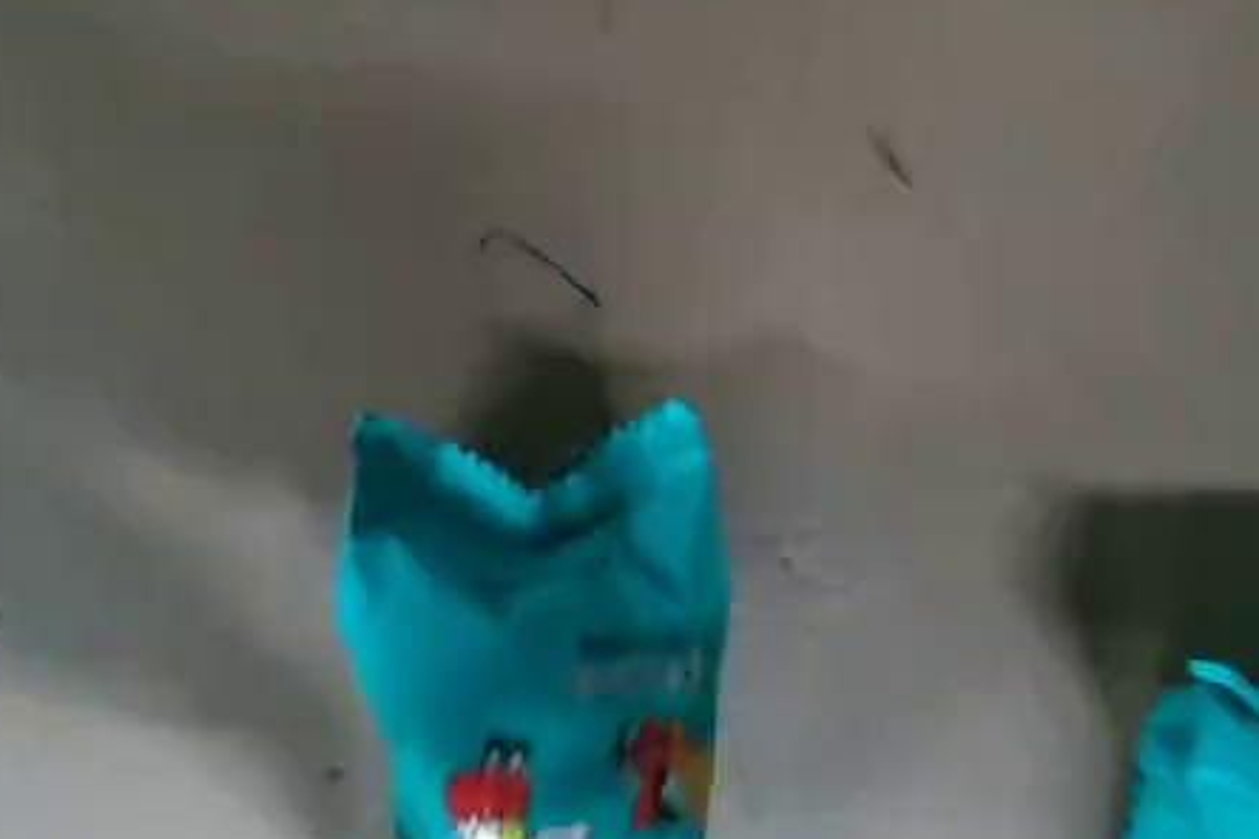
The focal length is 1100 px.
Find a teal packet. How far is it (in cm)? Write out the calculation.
Position in the image: (532, 632)
Endpoints: (393, 807), (706, 797)
Span in the image = √((706 − 393)² + (807 − 797)²) = 313 px
True span ≈ 3.9 cm
Depth = focal length × true span / span in the image = 1100 × 3.9 / 313 = 13.7 cm
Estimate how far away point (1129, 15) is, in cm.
18.0
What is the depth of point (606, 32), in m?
0.17
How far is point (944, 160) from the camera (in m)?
0.18
